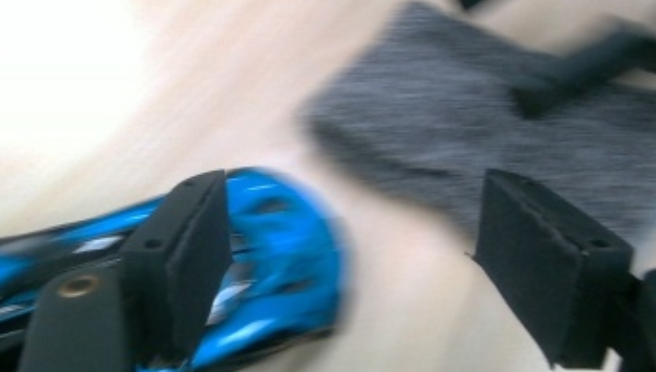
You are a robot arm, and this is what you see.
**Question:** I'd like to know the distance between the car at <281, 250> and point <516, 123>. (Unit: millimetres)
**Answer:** 130 mm.

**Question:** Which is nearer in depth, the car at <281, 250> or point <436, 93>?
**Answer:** The car at <281, 250>.

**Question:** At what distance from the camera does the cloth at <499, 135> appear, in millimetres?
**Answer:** 198 mm.

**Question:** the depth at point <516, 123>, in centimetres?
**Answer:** 20.1 cm.

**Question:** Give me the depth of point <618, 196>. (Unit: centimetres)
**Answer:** 19.2 cm.

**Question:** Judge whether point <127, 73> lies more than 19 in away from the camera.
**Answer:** No.

